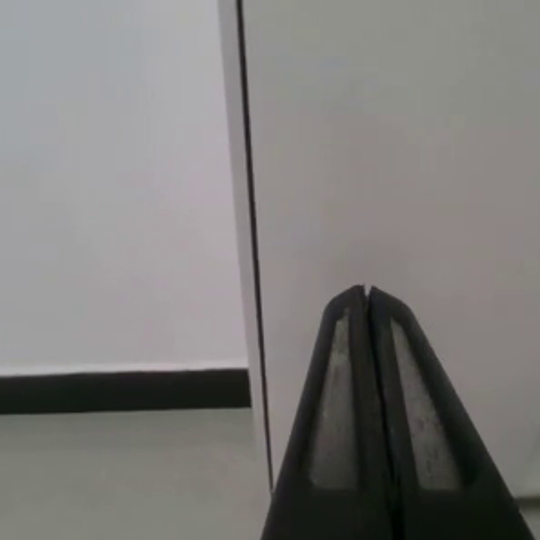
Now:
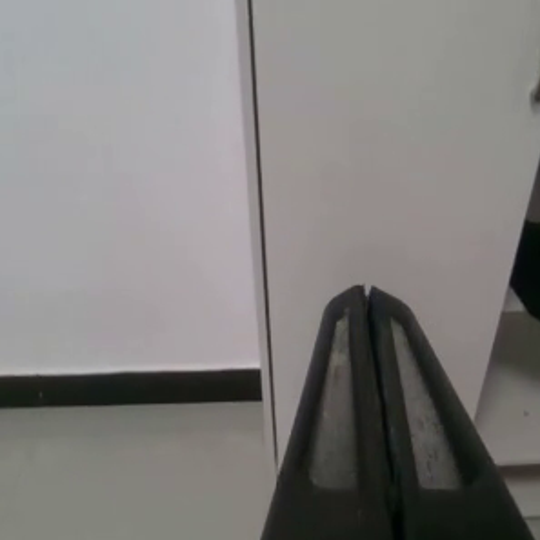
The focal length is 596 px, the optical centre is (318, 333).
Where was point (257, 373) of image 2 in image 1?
[244, 374]
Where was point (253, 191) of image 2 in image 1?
[227, 79]
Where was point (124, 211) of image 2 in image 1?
[71, 162]
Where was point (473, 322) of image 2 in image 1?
out of view
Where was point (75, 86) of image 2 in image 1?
out of view
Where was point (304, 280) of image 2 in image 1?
[309, 234]
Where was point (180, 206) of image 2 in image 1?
[145, 155]
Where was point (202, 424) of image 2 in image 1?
[180, 437]
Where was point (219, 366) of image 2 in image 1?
[200, 365]
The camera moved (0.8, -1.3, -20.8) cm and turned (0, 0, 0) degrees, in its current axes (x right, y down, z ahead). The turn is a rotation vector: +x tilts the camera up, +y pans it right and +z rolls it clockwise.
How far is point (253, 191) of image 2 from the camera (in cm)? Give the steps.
Same point in image 1: (227, 79)
Lens distortion: small
With the camera's turn undone = (227, 79) rotated by (0, 0, 0) degrees = (227, 79)
Disparity in y = 79 - 191 = -112 px
Pixels from centre = 79 - 333 = -254 px
Depth = (focal length · move down - pixels from centre · move ahead) / disparity = (596 · (-1.3) - (-254) · (-20.8)) / (-112) = (-774.8 - 5283.2) / (-112) = -6058 / (-112) = 54.1 cm
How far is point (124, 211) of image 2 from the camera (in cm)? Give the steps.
Same point in image 1: (71, 162)
Lens distortion: small
With the camera's turn undone = (71, 162) rotated by (0, 0, 0) degrees = (71, 162)
Disparity in x = 71 - 124 = -53 px
Pixels from centre = 71 - 318 = -247 px
Depth = (focal length · move right - pixels from centre · move ahead) / disparity = (596 · 0.8 - (-247) · (-20.8)) / (-53) = (476.8 - 5137.6) / (-53) = -4660.8 / (-53) = 87.9 cm
